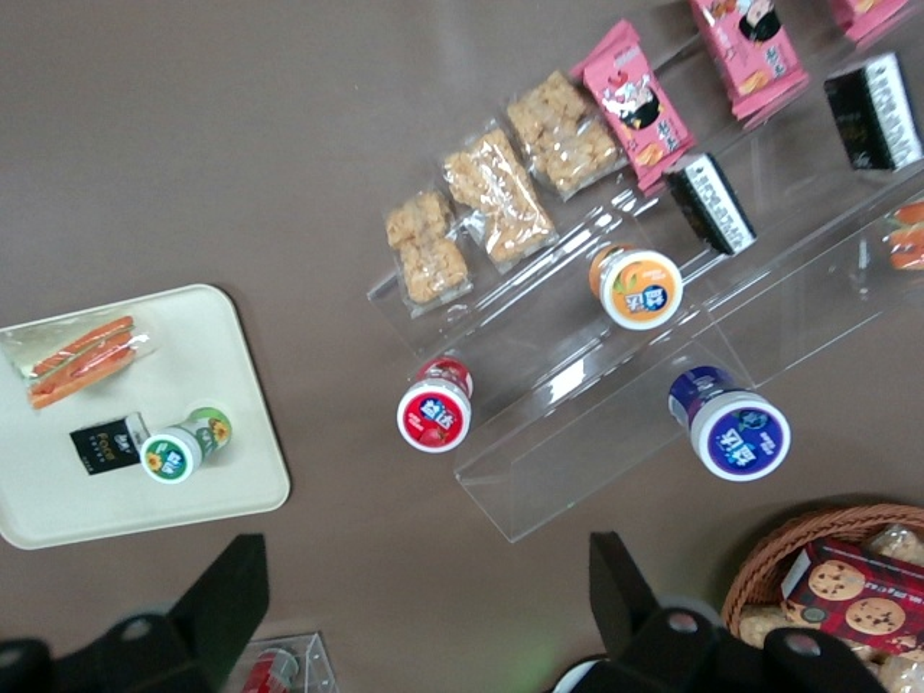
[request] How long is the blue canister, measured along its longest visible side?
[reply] approx. 8.9 cm
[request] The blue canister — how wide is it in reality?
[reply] approx. 5.0 cm
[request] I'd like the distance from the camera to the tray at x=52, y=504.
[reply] approx. 66.6 cm
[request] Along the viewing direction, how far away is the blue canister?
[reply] approx. 34.0 cm
